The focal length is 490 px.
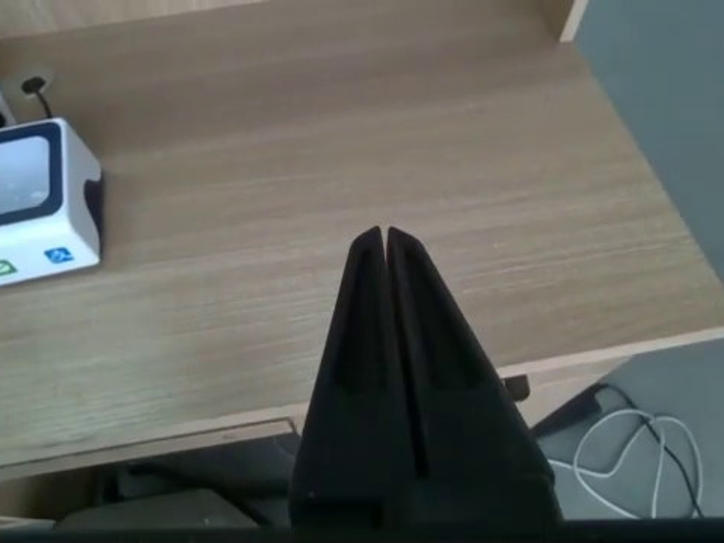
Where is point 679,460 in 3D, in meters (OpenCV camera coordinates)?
(0.663, 0.396, 1.055)

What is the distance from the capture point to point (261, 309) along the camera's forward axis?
40.1 centimetres

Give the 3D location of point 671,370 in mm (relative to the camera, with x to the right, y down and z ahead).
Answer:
(703, 224, 1145)

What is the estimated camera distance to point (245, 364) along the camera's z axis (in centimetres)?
38.0

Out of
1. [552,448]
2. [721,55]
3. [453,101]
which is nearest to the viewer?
[453,101]

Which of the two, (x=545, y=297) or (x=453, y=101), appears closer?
(x=545, y=297)

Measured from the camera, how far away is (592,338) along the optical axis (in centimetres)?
39.3

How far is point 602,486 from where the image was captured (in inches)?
41.02

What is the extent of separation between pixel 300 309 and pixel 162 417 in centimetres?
13.1

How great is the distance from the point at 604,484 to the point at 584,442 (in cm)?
8.7

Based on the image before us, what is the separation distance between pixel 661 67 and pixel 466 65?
1.348m

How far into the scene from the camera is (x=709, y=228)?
1.256m

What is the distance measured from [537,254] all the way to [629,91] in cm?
135.7

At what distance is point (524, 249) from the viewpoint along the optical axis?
1.415 ft

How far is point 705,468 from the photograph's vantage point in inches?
41.06

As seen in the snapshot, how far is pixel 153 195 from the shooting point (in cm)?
46.2

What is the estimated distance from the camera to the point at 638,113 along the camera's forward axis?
57.15 inches

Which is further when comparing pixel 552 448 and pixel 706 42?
pixel 706 42

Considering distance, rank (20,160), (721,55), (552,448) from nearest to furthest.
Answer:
(20,160) < (552,448) < (721,55)

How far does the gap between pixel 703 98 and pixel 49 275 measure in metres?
1.745

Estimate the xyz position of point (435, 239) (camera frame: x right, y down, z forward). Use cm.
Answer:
(6.4, -2.9, 43.7)

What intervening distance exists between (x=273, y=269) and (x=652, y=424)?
40.58 inches
